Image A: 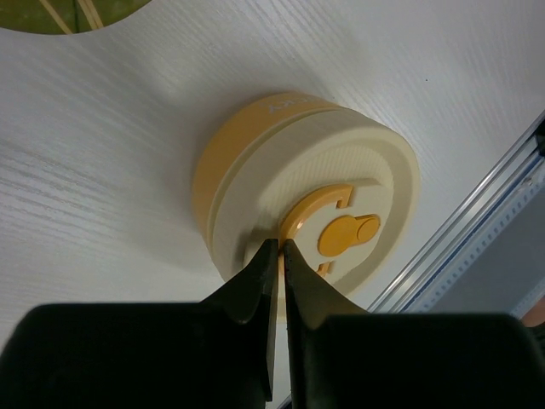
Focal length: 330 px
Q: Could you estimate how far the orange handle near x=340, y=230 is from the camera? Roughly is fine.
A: The orange handle near x=340, y=230 is at a depth of 16 cm.
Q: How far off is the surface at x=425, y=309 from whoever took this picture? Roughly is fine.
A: The surface at x=425, y=309 is at a depth of 44 cm.
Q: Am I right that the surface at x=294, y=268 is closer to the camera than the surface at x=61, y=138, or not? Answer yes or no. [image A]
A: Yes.
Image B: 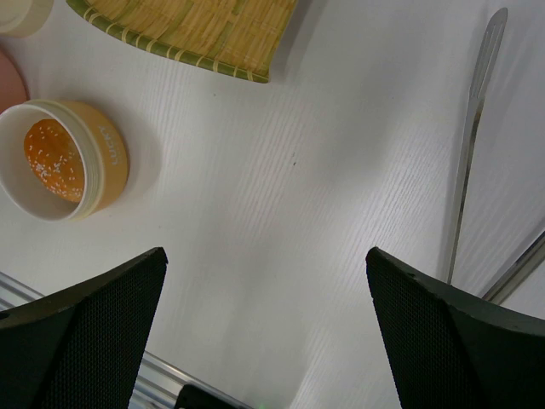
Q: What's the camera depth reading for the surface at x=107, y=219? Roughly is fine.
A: The depth at the surface at x=107, y=219 is 37 cm.
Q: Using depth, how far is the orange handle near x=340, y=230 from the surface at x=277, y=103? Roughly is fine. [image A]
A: As the crow flies, the orange handle near x=340, y=230 to the surface at x=277, y=103 is 7 cm.
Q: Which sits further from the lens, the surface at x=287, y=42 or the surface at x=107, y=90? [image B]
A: Of the surface at x=107, y=90 and the surface at x=287, y=42, the one with the larger depth is the surface at x=107, y=90.
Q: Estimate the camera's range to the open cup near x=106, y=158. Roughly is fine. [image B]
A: The open cup near x=106, y=158 sits 30 cm from the camera.
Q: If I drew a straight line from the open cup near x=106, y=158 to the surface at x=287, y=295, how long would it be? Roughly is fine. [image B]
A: Taking depth into account, the open cup near x=106, y=158 and the surface at x=287, y=295 are 22 cm apart.
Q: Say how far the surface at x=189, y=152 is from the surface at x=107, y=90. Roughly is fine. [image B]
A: The surface at x=189, y=152 and the surface at x=107, y=90 sit about 10 cm from each other.
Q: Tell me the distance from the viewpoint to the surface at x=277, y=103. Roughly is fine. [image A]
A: The distance between the lens and the surface at x=277, y=103 is 16 cm.
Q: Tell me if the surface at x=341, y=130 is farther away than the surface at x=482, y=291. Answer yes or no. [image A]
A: No.
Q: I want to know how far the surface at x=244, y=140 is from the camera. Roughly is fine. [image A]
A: The surface at x=244, y=140 lies at roughly 15 cm from the camera.
